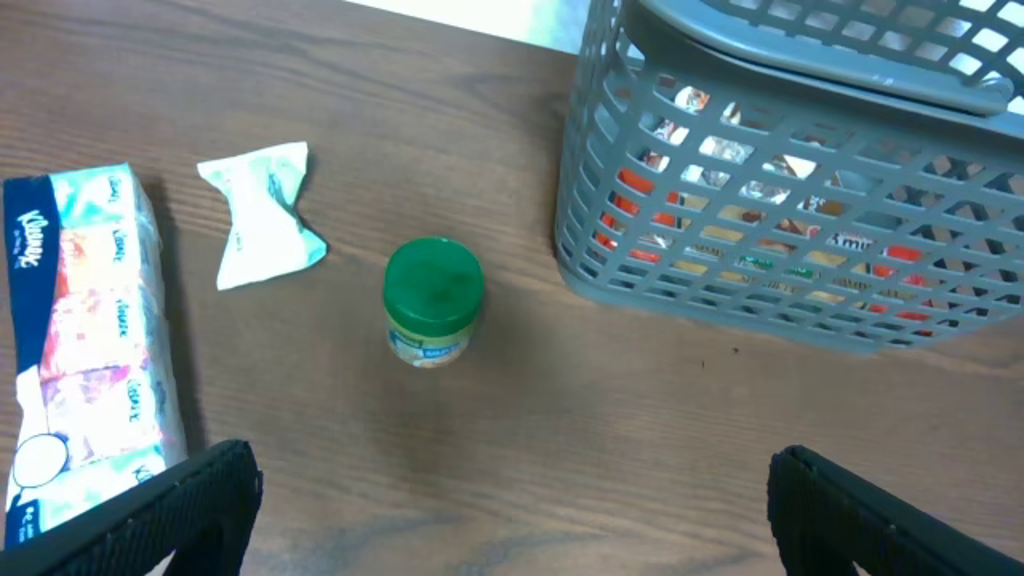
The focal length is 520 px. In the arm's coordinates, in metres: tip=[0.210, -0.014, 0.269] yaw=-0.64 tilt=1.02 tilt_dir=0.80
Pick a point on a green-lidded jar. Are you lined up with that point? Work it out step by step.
Green-lidded jar: at (436, 274)
Where the gripper would land, going straight down: (423, 566)
Error right in the image ≈ -0.012 m (as if seen from straight overhead; perspective puts the point's pixel right of the landing spot)
Error up in the image ≈ 0.167 m
Image right, in the arm's axes = (cos(yaw), sin(yaw)) = (cos(-0.64), sin(-0.64)) = (0.802, -0.597)
Image up, in the arm's axes = (-sin(yaw), cos(yaw)) = (0.597, 0.802)
Move = error right * image right + error up * image up = -0.012 * (0.802, -0.597) + 0.167 * (0.597, 0.802) = (0.090, 0.141) m
Target = tip + move = (0.210, -0.014) + (0.090, 0.141) = (0.300, 0.127) m
Distance to move = sqrt(0.090^2 + 0.141^2) = 0.167 m
Lined up (within 0.02 m)? 0.167 >= 0.02, so no
